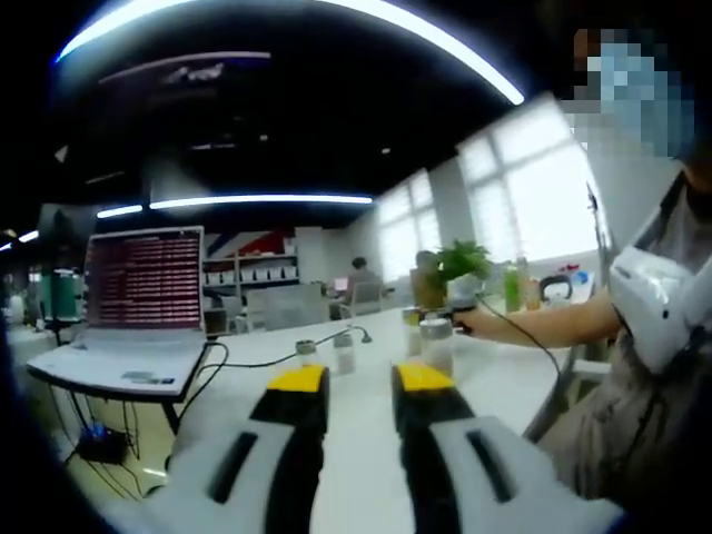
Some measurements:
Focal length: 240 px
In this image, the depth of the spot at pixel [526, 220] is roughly 213 cm.
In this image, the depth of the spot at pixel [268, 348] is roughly 78 cm.
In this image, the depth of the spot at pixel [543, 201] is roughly 191 cm.
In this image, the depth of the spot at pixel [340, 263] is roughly 567 cm.
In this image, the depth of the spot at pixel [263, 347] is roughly 79 cm.
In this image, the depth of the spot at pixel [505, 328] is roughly 40 cm.
